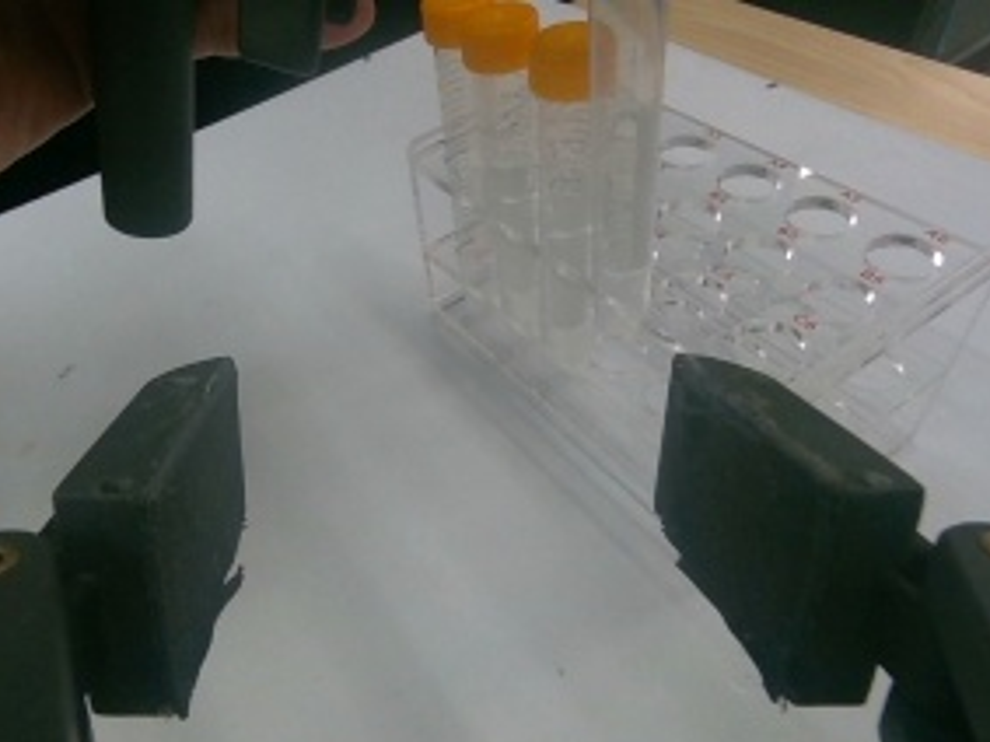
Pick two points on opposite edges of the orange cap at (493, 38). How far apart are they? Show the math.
True span ≈ 1.9 cm
Opposite edges: (463, 38), (533, 38)
Apparent span = 533 − 463 = 70 px
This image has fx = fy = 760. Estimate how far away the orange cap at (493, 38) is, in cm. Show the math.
Distance = focal length × true span ÷ apparent span = 760 × 1.9 ÷ 70 = 20.6 cm
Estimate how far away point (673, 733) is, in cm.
19.2
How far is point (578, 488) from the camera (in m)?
0.245
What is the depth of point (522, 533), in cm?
23.7
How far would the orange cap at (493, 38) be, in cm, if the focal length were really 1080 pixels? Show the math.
Distance = focal length × true span ÷ apparent span = 1080 × 1.9 ÷ 70 = 29.3 cm
